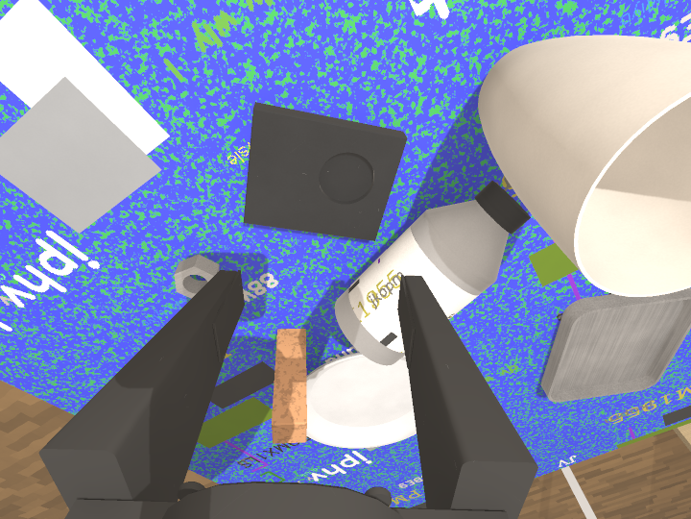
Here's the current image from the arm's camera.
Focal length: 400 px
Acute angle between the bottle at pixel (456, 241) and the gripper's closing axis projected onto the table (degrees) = 52
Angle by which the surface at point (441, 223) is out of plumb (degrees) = 12
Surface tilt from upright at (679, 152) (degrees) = 4
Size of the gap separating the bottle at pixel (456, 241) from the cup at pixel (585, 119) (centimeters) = 1
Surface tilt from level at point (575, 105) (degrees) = 89
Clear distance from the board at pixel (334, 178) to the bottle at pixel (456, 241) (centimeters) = 1
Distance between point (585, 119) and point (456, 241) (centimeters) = 10
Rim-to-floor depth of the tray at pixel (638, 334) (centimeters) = 1
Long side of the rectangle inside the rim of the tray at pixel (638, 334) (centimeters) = 12
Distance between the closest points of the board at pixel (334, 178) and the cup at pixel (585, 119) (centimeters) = 4
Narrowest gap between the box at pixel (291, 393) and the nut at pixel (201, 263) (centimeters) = 6
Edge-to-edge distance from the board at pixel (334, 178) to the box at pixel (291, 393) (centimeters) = 10
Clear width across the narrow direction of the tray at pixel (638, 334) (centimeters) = 10
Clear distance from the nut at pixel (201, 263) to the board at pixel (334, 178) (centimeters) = 4
